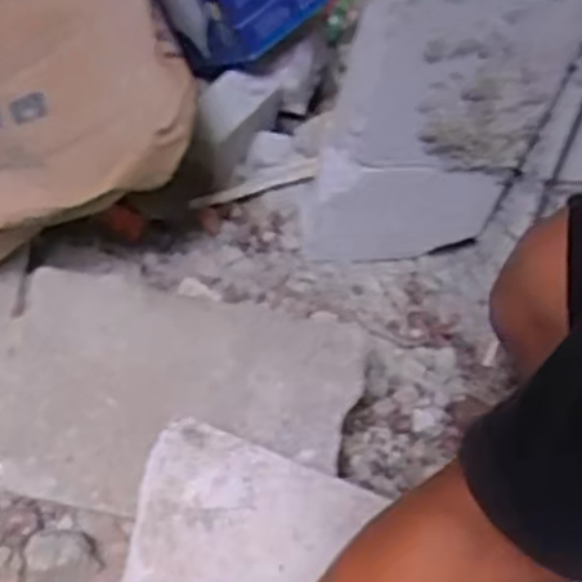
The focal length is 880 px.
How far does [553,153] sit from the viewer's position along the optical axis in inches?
33.55

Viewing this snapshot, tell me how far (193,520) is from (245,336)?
0.619 ft

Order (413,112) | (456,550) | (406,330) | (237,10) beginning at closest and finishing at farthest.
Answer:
(456,550)
(413,112)
(406,330)
(237,10)

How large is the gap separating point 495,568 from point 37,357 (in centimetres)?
47.6

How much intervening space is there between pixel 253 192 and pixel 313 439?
16.52 inches

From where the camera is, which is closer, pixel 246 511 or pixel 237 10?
pixel 246 511

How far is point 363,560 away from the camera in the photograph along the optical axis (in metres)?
0.407

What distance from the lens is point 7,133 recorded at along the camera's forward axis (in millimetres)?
840

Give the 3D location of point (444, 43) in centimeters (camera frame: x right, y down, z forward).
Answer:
(12.7, -20.6, 75.6)

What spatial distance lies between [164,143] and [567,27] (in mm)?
359

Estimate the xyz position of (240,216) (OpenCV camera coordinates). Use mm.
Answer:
(-61, -87, 1048)

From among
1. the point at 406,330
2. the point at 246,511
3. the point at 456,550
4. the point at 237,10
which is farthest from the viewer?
the point at 237,10

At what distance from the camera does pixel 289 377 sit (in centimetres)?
74.4

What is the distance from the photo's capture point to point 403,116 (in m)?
0.831

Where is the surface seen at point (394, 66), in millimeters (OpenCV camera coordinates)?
(89, -193, 779)

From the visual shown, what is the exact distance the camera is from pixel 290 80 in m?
1.132

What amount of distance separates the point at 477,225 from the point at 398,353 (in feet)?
0.587

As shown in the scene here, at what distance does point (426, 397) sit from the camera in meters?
0.882

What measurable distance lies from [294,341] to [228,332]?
2.26 inches

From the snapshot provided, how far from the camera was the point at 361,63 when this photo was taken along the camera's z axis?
793 mm

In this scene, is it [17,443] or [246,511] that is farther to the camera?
[17,443]

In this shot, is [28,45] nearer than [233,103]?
Yes

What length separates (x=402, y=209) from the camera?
36.73 inches
